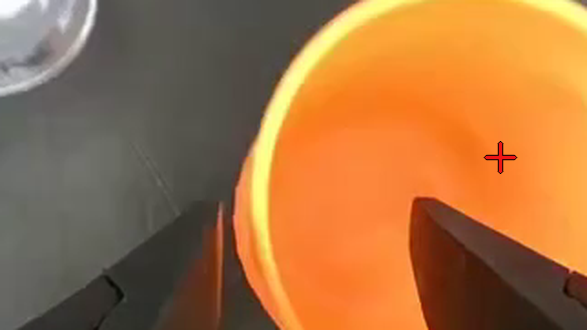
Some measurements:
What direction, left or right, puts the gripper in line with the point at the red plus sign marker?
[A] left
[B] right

B

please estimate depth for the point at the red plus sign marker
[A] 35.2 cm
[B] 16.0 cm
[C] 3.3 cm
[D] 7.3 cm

B

